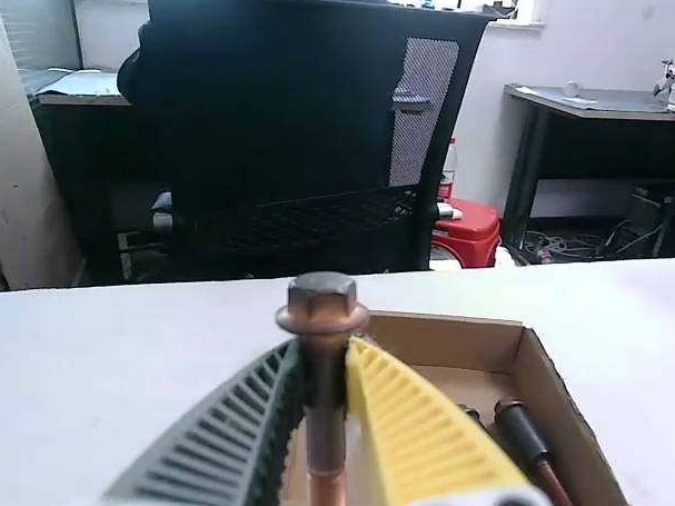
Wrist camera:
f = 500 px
Question: What depth would a depth sensor at the camera report for the surface at (x=367, y=288)? Answer in inches. Roughly is fine.
Answer: around 17 inches

Question: Tell me how far into the scene the surface at (x=596, y=331) sits, measured from the camera. Answer in inches. Roughly is fine.
Answer: around 16 inches

Question: Q: distance between the surface at (x=645, y=316) and the surface at (x=367, y=288)? Answer in inches. Roughly is fine.
Answer: around 9 inches

Question: In this photo, does the surface at (x=142, y=300) lie less than 20 inches from the point the shot was taken from? Reply YES or NO.
Answer: YES

Question: What depth would a depth sensor at the camera report for the surface at (x=182, y=39)? Answer in inches. Roughly is fine.
Answer: around 21 inches

Question: quick check: the surface at (x=257, y=466) or the surface at (x=601, y=76) closer to cam?
Answer: the surface at (x=257, y=466)

